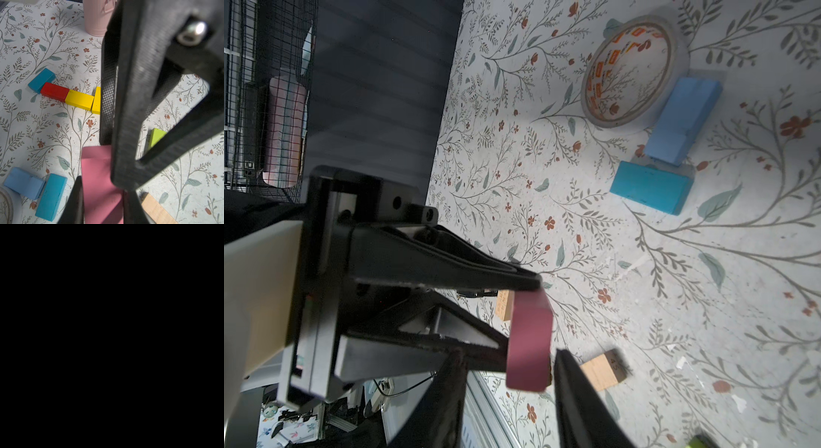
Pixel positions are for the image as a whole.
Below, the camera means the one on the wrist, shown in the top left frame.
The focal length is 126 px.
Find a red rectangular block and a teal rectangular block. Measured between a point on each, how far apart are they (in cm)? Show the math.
Red rectangular block: at (55, 90), depth ≈ 28.9 cm
Teal rectangular block: at (41, 80), depth ≈ 29.8 cm
Offset in the image plane ≈ 4.3 cm
Depth offset = 29.8 - 28.9 = 0.9 cm
Straight-line distance = sqrt(offset in the image plane^2 + depth offset^2) = sqrt(4.3^2 + 0.9^2) = 4.4 cm
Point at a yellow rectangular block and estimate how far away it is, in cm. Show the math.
Position in the image: (79, 99)
Edges: (66, 96), (92, 103)
Size in the image = sqrt((92 - 66)^2 + (103 - 96)^2) = 27 px
Real size ≈ 6.1 cm
Distance from the camera = focal length * real size / size in the image = 126 * 6.1 / 27 = 28.5 cm
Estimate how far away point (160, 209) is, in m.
0.209
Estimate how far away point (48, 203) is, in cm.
20.4
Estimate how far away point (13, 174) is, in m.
0.219
